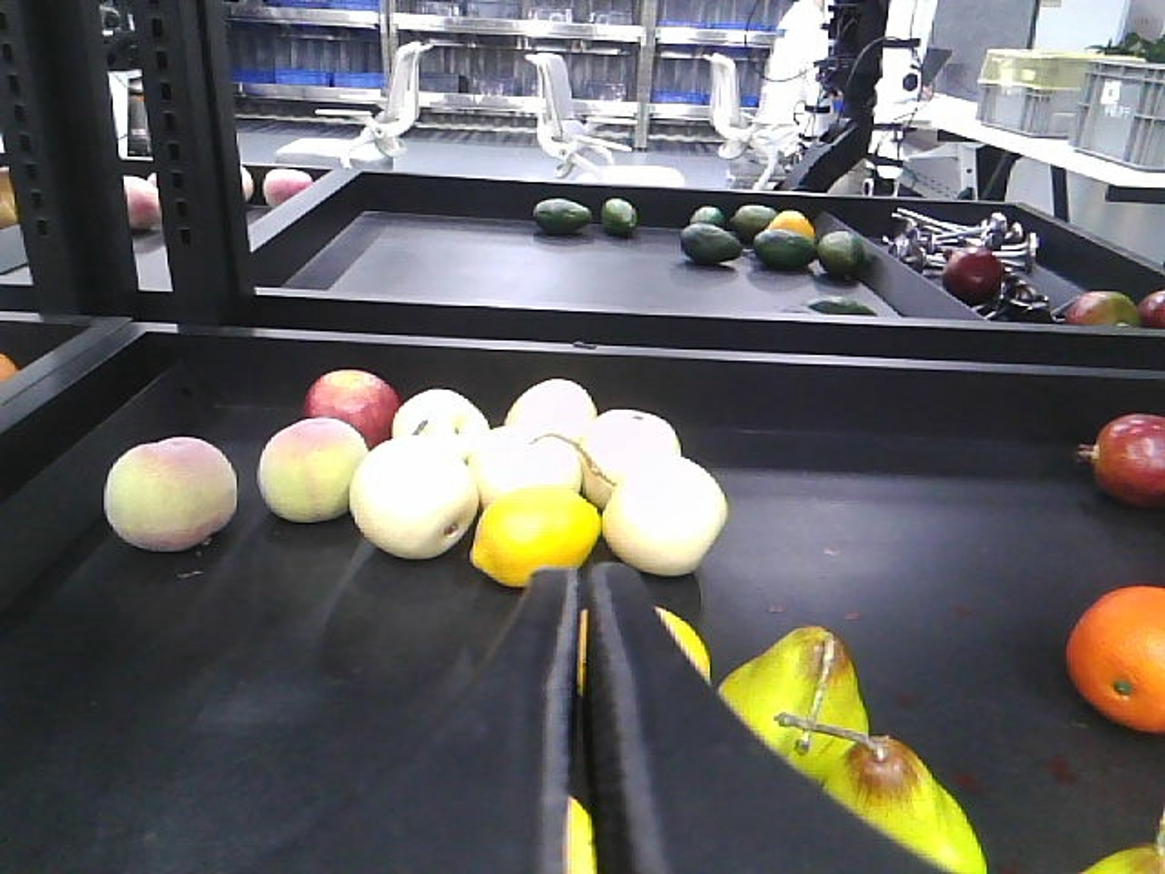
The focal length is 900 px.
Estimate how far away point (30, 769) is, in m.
0.444
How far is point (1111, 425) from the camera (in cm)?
75.3
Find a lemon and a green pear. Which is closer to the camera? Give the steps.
Lemon: at (539, 527), depth ≈ 57.5 cm
Green pear: at (803, 678), depth ≈ 41.7 cm
Comparison: 41.7 < 57.5
Closer: green pear
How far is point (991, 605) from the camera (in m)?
0.606
